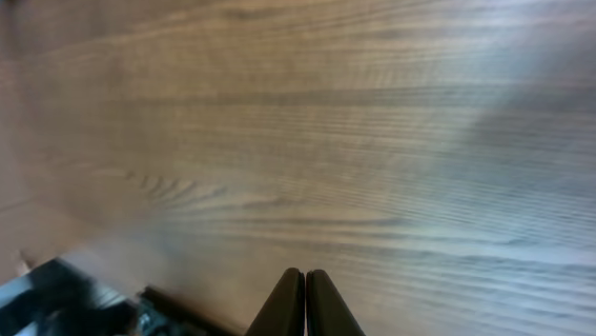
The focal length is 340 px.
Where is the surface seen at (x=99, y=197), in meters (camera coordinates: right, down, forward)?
(-0.310, 0.046, 0.536)

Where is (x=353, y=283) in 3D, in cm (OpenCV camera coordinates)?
(4.7, 9.7, 28.7)

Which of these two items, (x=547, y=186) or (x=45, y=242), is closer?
(x=547, y=186)

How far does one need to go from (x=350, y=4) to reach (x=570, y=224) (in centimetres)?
17.6

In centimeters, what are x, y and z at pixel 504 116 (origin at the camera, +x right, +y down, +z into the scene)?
(11.1, -2.8, 18.1)

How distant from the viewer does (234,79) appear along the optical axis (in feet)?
0.934

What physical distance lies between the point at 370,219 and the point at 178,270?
31.7cm

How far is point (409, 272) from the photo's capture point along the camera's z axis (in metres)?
0.251

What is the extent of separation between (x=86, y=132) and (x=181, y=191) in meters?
0.206

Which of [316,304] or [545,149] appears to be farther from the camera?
[545,149]

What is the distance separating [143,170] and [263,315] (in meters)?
0.406

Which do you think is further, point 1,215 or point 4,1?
point 1,215

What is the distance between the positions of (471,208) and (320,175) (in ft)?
0.358

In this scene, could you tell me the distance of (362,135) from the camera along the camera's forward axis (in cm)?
23.4

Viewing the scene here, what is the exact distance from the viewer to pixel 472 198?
0.675 feet

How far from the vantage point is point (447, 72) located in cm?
19.0

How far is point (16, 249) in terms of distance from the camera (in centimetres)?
74.5

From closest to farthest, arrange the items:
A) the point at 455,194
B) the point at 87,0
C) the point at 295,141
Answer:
1. the point at 455,194
2. the point at 295,141
3. the point at 87,0

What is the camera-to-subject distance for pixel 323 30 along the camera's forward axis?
0.735 ft

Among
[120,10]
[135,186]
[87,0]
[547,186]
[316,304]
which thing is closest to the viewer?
[316,304]

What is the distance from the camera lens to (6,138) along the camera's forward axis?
714 millimetres

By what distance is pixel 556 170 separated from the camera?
6.90 inches

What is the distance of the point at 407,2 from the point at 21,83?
64.8 cm
